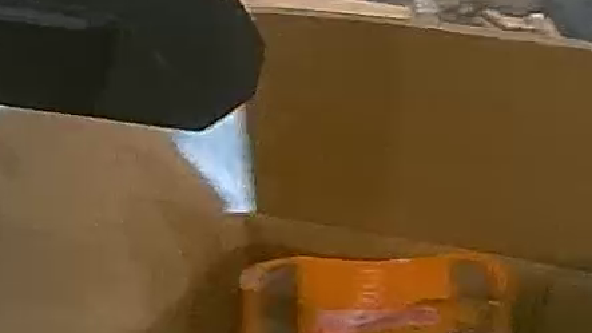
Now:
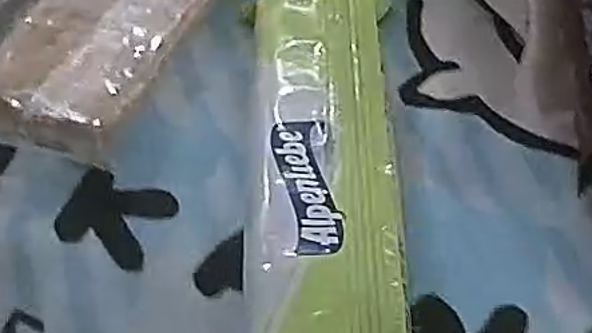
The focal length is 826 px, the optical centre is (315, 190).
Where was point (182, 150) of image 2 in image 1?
out of view
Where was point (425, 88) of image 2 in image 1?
out of view
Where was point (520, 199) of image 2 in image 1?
out of view
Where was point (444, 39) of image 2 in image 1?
out of view
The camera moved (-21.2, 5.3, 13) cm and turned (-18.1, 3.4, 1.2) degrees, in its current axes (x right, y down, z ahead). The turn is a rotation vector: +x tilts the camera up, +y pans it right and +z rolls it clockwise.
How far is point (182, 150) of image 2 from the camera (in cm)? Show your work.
In image 1: out of view, so can't triangulate
Estimated depth ≈ 17.5 cm
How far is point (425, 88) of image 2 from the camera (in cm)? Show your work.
In image 1: out of view, so can't triangulate
Estimated depth ≈ 18.6 cm
